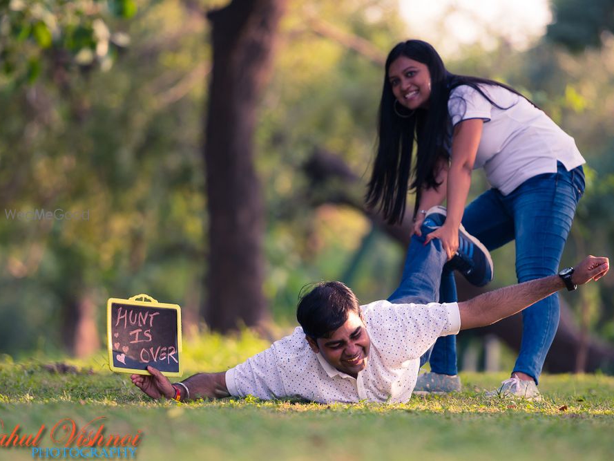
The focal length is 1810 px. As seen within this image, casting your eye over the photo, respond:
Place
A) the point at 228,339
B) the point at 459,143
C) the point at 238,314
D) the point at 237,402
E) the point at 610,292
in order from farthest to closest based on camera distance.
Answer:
1. the point at 610,292
2. the point at 238,314
3. the point at 228,339
4. the point at 459,143
5. the point at 237,402

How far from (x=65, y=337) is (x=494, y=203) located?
36.1 m

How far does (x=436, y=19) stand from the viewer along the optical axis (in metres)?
40.0

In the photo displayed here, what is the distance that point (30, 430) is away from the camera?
19.8ft

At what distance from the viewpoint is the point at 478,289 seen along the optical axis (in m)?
28.0

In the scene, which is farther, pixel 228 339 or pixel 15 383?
pixel 228 339

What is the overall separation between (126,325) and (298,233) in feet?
105

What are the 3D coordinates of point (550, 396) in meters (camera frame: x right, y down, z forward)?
(1.29, 0.88, 9.62)

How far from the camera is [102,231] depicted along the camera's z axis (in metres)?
31.2

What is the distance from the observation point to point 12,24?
13657mm

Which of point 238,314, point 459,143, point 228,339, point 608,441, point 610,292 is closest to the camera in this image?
point 608,441

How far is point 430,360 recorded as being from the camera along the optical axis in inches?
395

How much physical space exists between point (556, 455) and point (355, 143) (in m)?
33.3

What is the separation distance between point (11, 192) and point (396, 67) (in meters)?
20.6

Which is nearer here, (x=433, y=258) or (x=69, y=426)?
(x=69, y=426)

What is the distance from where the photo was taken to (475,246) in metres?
9.71

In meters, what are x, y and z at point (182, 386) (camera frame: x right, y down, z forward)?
(-0.58, 0.72, 8.39)

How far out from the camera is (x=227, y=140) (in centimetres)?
2359

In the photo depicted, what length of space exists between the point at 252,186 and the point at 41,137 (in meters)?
6.14

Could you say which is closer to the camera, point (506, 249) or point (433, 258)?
point (433, 258)

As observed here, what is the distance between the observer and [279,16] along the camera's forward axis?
23436mm

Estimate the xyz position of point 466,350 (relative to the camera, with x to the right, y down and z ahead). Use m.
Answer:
(3.85, 2.90, 43.65)

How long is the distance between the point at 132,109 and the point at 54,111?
168 centimetres
